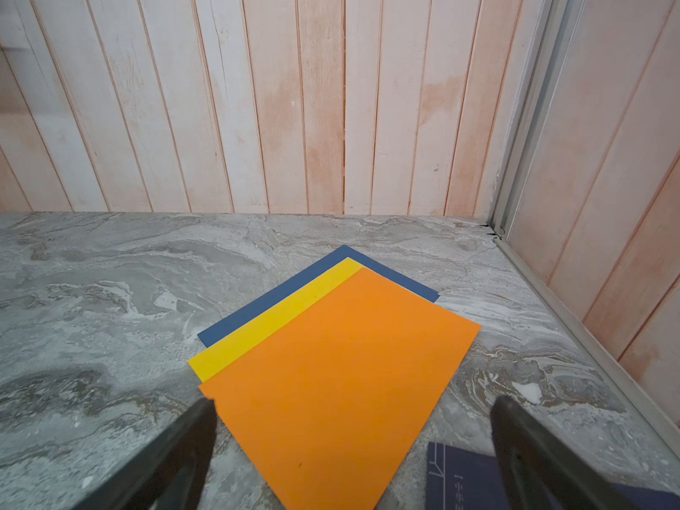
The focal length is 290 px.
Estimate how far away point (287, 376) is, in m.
0.241
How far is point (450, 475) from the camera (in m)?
0.177
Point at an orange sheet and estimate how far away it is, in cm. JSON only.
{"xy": [327, 399], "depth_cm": 22.4}
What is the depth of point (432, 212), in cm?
50.9
